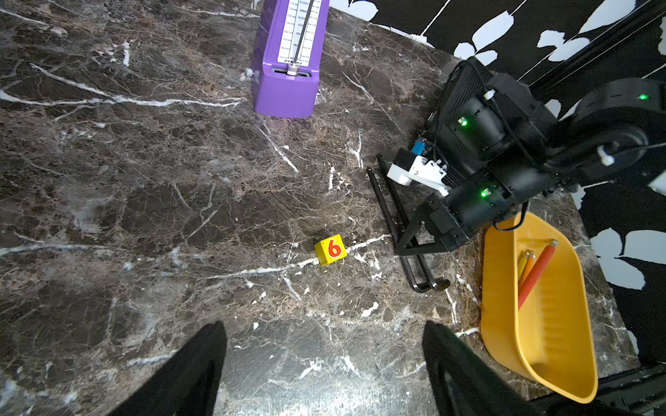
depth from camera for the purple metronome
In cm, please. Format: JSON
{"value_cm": 28.5}
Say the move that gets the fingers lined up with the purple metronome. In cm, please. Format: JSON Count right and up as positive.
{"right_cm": -4.9, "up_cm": 11.9}
